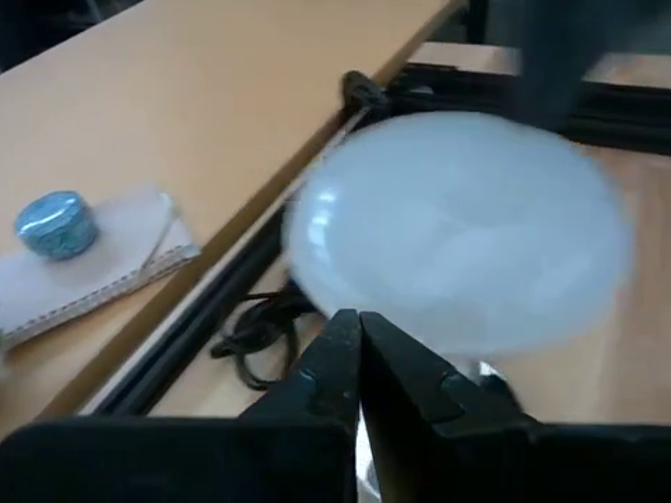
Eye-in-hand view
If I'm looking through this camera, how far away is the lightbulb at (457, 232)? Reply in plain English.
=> The camera is 5.6 inches from the lightbulb at (457, 232).
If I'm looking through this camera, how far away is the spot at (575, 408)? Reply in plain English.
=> The camera is 9.9 inches from the spot at (575, 408).
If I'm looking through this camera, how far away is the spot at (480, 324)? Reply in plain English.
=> The camera is 5.1 inches from the spot at (480, 324).
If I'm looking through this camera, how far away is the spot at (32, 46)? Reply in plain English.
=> The camera is 48.8 inches from the spot at (32, 46).
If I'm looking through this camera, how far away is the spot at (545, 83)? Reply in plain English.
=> The camera is 5.3 inches from the spot at (545, 83).
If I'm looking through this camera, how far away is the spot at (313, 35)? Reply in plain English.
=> The camera is 27.9 inches from the spot at (313, 35).
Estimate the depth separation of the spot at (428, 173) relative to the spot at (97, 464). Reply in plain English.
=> Around 4.6 inches, I think.
